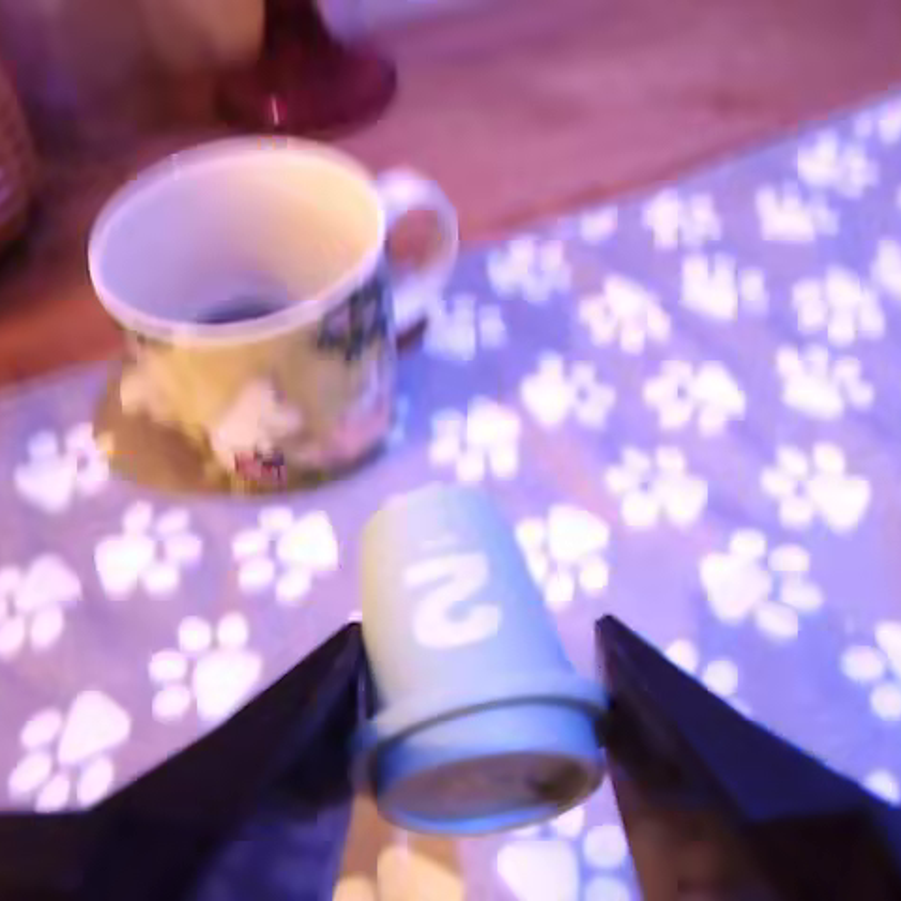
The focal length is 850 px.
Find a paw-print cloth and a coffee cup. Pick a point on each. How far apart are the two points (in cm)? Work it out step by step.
Paw-print cloth: at (740, 393), depth: about 28.6 cm
Coffee cup: at (246, 280), depth: about 28.8 cm
Offset in the image plane: about 17.1 cm
Depth offset = 28.8 - 28.6 = 0.2 cm
Straight-line distance = sqrt(offset in the image plane^2 + depth offset^2) = sqrt(17.1^2 + 0.2^2) = 17.1 cm
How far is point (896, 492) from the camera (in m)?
0.257
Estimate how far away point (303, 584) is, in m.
0.253
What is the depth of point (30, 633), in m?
0.249
